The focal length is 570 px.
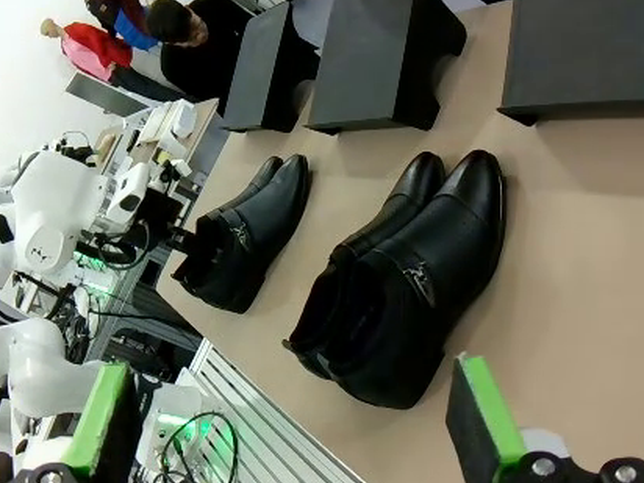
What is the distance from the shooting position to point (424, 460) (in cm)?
48.6

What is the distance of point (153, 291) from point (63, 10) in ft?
11.651

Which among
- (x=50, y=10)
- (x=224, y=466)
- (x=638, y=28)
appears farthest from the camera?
(x=50, y=10)

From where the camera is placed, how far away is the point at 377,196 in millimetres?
726

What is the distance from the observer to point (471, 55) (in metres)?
0.687

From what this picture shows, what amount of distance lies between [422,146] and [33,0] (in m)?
4.803

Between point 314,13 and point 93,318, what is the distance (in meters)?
2.556

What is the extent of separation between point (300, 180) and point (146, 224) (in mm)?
244

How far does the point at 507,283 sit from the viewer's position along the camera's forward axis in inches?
19.84

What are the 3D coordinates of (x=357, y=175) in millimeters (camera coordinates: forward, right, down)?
(785, 50, -91)

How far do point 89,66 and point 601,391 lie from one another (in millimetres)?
4943

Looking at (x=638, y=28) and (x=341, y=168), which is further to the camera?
(x=341, y=168)

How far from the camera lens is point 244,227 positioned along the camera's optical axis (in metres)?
0.844

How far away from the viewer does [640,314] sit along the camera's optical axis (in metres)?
0.383

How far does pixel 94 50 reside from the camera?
4.395 m

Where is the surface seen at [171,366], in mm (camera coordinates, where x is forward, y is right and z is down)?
(2584, -709, 600)

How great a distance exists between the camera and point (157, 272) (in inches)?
84.65

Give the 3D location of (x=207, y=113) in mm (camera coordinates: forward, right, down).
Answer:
(2142, -446, -501)

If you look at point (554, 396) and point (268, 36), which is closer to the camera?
point (554, 396)

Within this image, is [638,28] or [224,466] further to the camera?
[224,466]

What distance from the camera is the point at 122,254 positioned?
83.8 cm

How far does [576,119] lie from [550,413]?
0.278 meters

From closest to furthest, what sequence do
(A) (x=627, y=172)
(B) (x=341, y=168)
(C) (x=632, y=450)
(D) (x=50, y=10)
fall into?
(C) (x=632, y=450) < (A) (x=627, y=172) < (B) (x=341, y=168) < (D) (x=50, y=10)
